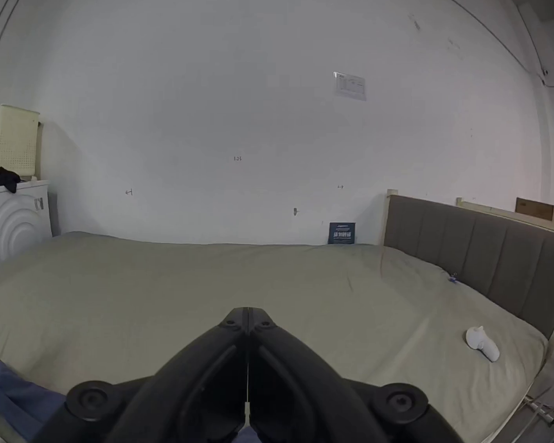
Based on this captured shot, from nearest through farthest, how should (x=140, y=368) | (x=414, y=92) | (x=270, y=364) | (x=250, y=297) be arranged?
(x=270, y=364)
(x=140, y=368)
(x=250, y=297)
(x=414, y=92)

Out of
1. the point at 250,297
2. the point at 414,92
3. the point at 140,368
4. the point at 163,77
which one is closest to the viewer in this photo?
the point at 140,368

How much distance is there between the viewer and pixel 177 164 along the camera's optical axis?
110.4 cm

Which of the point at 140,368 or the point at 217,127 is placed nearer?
the point at 140,368

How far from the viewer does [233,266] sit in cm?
86.1

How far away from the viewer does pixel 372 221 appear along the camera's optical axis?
1.350 metres

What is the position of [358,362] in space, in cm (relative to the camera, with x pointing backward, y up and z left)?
(-40.2, -30.2, -18.4)

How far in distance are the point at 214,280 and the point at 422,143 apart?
157.5 cm

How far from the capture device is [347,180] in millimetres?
1274

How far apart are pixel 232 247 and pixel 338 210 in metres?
0.656

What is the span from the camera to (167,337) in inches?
16.51

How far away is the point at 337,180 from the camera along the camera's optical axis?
1.264m

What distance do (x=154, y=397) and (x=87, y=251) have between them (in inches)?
44.02

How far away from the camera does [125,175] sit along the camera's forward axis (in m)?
1.059

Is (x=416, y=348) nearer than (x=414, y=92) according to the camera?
Yes

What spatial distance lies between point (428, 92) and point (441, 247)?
4.008ft

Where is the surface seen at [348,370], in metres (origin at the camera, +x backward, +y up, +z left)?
(-0.382, -0.305, -0.154)

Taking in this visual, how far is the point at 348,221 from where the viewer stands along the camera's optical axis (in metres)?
1.323

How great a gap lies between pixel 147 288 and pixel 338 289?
2.052 feet

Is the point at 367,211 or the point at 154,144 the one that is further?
the point at 367,211

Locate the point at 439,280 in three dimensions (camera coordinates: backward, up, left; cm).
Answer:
(-71.0, -23.3, -64.3)

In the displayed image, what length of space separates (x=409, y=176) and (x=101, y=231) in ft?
6.685

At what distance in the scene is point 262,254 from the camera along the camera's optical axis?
103.0cm
